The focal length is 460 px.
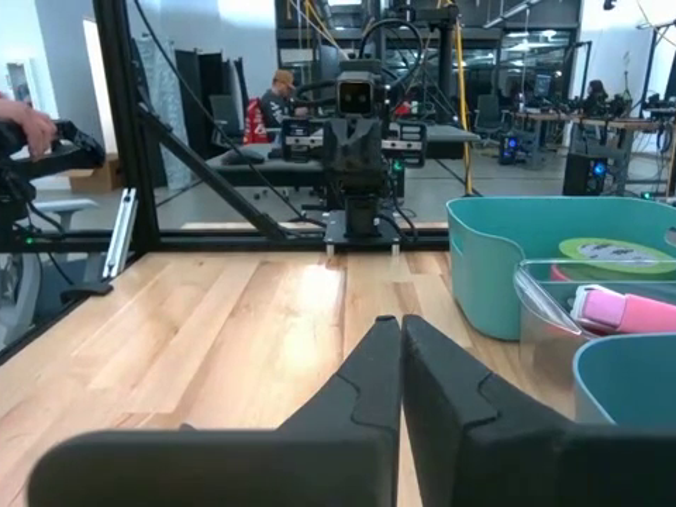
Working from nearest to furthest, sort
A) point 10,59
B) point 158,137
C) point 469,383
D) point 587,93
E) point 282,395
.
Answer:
point 469,383, point 282,395, point 158,137, point 10,59, point 587,93

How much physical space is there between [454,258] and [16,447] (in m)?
0.45

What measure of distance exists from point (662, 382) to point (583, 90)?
5836mm

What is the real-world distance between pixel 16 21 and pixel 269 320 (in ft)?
17.69

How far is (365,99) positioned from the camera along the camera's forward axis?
1.873ft

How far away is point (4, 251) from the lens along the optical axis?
0.79 m

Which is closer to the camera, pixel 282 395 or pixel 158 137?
pixel 282 395

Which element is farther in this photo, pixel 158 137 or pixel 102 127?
pixel 102 127

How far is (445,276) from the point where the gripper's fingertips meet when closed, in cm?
56.1

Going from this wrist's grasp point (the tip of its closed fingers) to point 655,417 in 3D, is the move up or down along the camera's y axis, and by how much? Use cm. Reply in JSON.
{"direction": "down", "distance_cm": 7.5}

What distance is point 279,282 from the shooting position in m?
0.64

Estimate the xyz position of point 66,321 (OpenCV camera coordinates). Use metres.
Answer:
(-0.315, 0.080, 0.543)

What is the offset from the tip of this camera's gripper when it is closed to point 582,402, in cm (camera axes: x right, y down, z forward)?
(10.7, 5.5, 11.3)

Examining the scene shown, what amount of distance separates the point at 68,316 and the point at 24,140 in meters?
0.41

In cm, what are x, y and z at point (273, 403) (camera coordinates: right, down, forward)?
(-5.4, 12.8, 39.0)

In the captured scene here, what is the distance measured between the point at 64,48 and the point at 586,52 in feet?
18.25

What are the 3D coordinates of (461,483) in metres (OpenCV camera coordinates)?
(0.017, 0.032, 0.062)

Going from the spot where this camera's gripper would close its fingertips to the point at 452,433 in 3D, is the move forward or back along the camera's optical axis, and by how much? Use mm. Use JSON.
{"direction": "back", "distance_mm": 44}

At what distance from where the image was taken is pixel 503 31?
5.22 meters

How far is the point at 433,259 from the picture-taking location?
716mm

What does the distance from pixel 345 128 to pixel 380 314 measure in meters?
0.23

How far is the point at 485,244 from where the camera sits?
1.437ft

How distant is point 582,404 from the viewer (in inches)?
8.73

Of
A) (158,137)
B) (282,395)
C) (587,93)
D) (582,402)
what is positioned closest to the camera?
(582,402)

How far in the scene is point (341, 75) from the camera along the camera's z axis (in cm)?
58.2

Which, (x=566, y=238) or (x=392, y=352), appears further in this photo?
(x=566, y=238)

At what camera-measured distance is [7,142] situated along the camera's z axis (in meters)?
0.75
